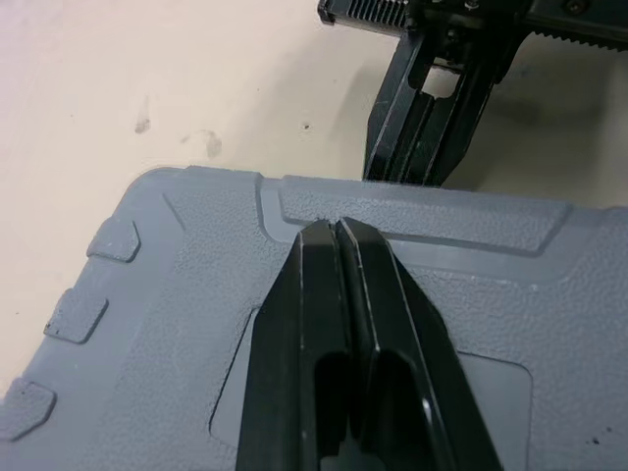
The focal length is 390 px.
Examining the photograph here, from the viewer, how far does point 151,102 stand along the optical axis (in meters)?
0.254

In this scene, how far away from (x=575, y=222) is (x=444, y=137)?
2.10 inches

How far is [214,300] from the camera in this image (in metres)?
0.097

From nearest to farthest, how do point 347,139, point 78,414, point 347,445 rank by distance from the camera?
point 347,445 → point 78,414 → point 347,139

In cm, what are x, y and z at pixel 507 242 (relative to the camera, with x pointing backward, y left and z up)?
(-8.8, -4.4, -0.2)

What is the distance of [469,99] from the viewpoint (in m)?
0.127

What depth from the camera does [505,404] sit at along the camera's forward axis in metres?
0.075

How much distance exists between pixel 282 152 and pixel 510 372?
0.146 m

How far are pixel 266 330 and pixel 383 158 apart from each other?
85mm

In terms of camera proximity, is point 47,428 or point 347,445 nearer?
point 347,445

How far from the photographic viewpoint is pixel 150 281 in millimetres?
106

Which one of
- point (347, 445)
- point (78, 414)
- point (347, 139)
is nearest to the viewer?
point (347, 445)

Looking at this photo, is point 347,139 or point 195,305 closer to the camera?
point 195,305

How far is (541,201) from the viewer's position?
0.288 feet

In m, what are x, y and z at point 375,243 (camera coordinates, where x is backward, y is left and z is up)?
(-0.084, -0.013, -0.002)

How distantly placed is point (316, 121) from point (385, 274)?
14.0 cm

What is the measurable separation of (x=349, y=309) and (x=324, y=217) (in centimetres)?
4.0

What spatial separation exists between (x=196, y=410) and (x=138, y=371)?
20mm

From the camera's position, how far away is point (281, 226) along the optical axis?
0.106 metres

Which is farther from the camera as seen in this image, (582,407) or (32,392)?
(32,392)

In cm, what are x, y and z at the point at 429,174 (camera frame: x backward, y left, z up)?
(-12.5, -3.7, 2.0)

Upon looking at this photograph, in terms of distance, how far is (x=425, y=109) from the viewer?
13.0cm

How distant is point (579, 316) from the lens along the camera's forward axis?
0.077 meters
